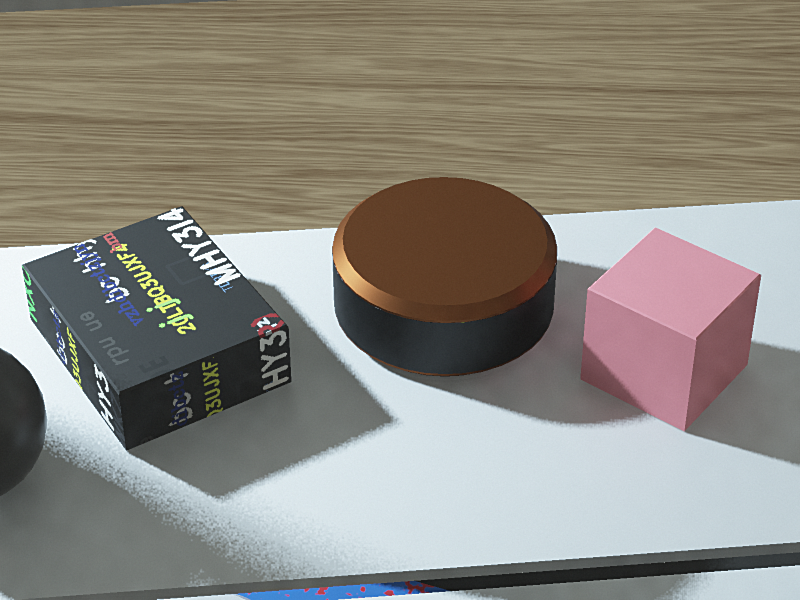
### From the camera's point of view, is the can at (444, 276) or the point at (513, 49) farther away?
the point at (513, 49)

### In the actual world, the can at (444, 276) is how far from the cube at (669, 327)?
approx. 8.7 cm

### At what distance from the camera does the box at (157, 326) appear?
approx. 69.5 cm

